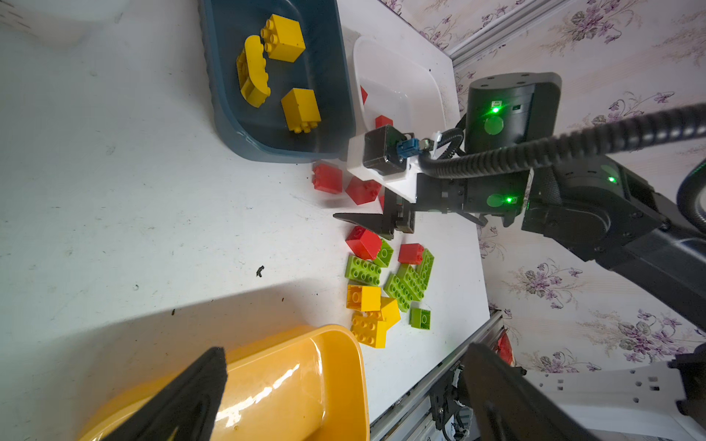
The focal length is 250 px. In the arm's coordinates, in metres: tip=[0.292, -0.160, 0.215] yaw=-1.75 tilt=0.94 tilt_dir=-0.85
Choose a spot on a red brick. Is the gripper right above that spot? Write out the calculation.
Red brick: pixel (328, 179)
Where the gripper would land: (216, 306)
Error right in the picture ≈ 0.123 m
Error up in the picture ≈ 0.151 m
Picture right, in the arm's axes = (cos(yaw), sin(yaw)) = (cos(-1.75), sin(-1.75)) = (-0.178, -0.984)
Picture up, in the arm's axes = (-sin(yaw), cos(yaw)) = (0.984, -0.178)
Move = error right × picture right + error up × picture up = 0.123 × (-0.178, -0.984) + 0.151 × (0.984, -0.178) = (0.127, -0.148) m
Target = tip + move = (0.292, -0.160) + (0.127, -0.148) = (0.419, -0.308) m
Distance to move = √(0.127² + (-0.148)²) = 0.195 m
Lined up (within 0.02 m)? 0.195 ≥ 0.02, so no
